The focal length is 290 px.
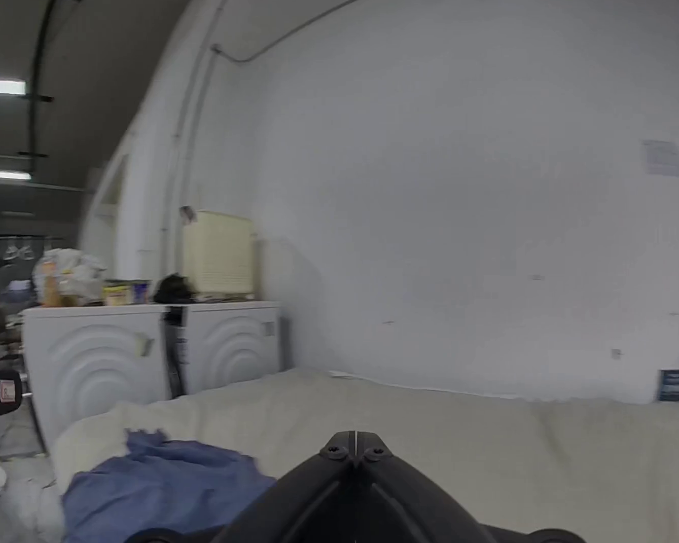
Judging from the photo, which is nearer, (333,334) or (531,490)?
(531,490)

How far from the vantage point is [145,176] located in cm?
173.1

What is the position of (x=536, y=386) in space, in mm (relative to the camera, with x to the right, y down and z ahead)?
(757, 420, 873)

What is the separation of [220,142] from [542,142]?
228.3cm

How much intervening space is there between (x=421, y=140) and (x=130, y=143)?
2.839m

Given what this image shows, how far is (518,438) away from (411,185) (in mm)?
1106

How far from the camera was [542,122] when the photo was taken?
36.63 inches

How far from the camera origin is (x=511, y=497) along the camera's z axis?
1.110ft

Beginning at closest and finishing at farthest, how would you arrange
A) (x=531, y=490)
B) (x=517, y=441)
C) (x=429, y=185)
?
(x=531, y=490)
(x=517, y=441)
(x=429, y=185)

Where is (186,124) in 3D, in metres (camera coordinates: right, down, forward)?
(-1.208, -1.194, 1.931)

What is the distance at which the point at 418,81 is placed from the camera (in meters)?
1.292

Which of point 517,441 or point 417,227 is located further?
point 417,227

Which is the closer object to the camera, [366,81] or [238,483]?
[238,483]

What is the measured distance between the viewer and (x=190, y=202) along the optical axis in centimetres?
198.8

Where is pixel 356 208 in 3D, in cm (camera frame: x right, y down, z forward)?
(8.3, -32.3, 144.8)

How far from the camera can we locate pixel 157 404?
0.764 metres

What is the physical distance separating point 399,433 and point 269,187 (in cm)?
167.9

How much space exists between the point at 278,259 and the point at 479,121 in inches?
52.56

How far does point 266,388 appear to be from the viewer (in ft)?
3.371

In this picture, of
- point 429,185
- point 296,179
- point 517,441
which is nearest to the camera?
point 517,441

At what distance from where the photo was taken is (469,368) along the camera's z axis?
104.4cm

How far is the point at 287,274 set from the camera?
5.564ft

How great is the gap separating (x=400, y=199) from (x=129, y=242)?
193.7 cm
